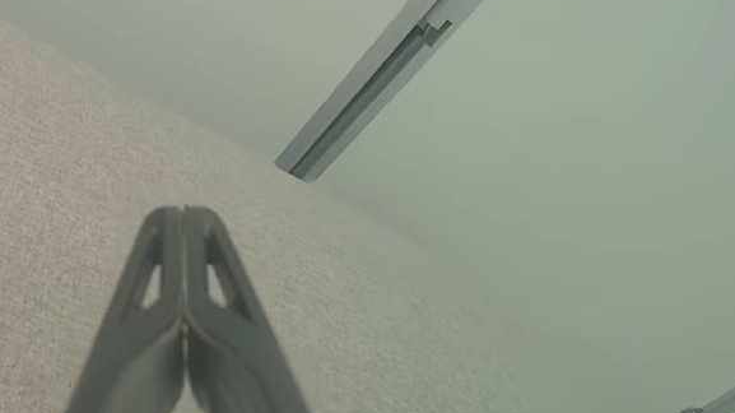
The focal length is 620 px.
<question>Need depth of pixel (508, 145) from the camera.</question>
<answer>898 mm</answer>
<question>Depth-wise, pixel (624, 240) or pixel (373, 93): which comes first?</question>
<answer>pixel (373, 93)</answer>
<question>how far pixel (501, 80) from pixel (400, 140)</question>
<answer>139 mm</answer>
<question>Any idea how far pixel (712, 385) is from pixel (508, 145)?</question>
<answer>720 mm</answer>
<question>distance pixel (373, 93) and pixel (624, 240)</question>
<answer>469 mm</answer>
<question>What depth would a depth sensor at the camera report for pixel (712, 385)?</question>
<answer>1322 mm</answer>
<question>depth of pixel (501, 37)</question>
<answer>801 mm</answer>
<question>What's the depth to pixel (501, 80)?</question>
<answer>838 mm</answer>
